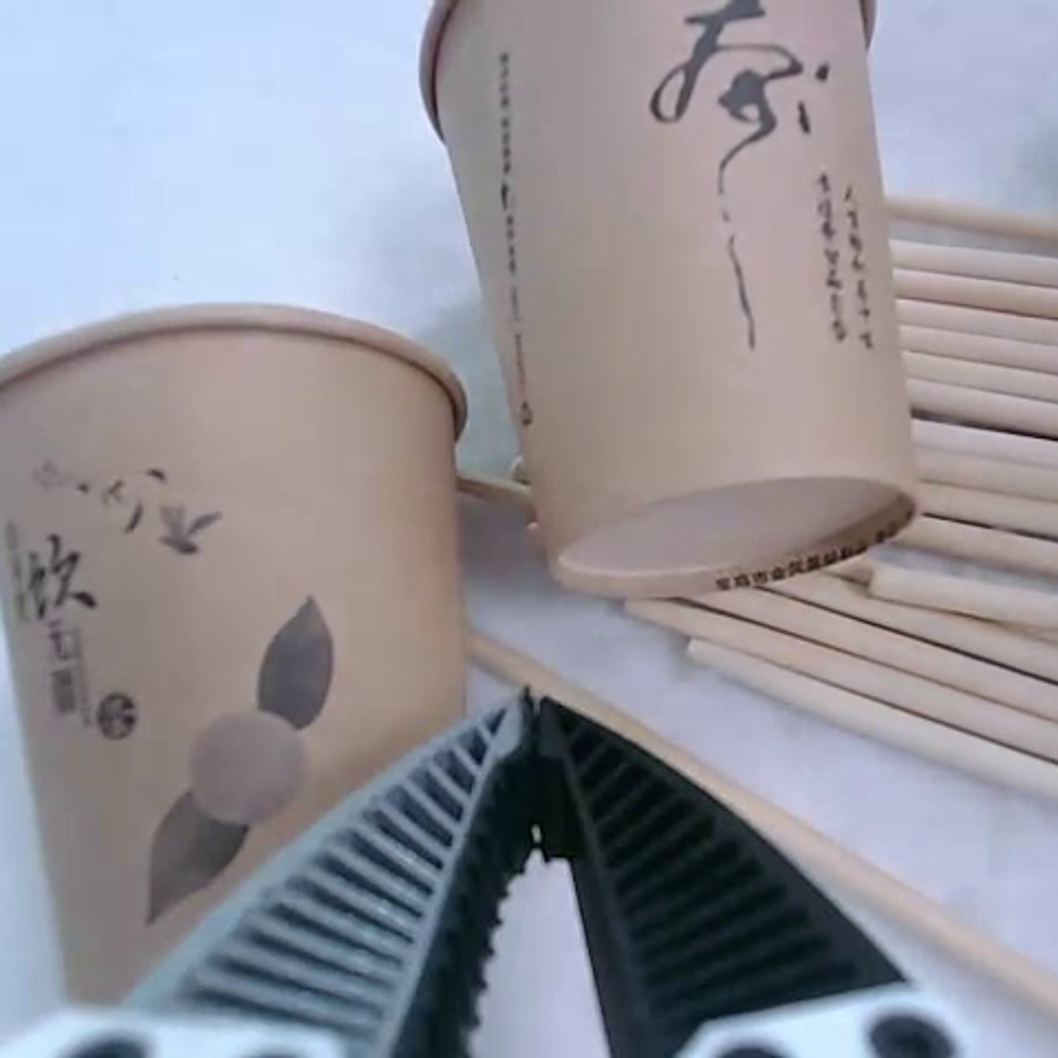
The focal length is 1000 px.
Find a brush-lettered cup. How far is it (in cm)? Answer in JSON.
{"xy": [682, 289], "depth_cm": 11.6}
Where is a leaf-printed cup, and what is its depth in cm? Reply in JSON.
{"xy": [221, 640], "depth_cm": 12.4}
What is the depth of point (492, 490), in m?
0.17
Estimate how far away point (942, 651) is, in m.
0.15
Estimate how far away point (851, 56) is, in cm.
12.8
